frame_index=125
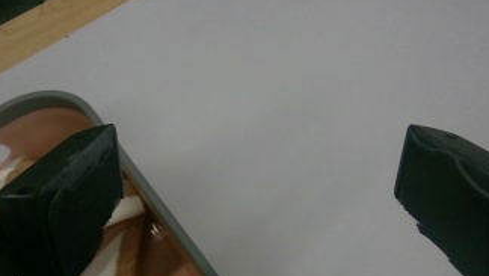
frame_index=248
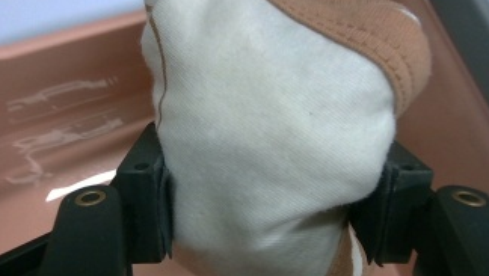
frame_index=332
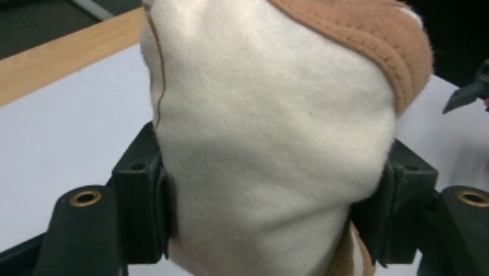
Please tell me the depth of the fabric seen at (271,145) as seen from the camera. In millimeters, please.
65 mm.

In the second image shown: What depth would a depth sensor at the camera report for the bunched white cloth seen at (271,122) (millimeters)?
66 mm.

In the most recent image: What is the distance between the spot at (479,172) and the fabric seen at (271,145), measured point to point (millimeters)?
466 mm.

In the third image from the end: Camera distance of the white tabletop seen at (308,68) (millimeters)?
323 mm.

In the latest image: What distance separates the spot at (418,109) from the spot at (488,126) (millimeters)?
111 mm.

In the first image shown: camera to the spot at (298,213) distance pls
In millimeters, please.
245 mm.

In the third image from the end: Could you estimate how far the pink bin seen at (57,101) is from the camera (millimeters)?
189 mm.

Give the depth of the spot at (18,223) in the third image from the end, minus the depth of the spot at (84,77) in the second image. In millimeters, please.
-68 mm.

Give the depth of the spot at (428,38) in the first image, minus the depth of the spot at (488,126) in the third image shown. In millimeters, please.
-156 mm.

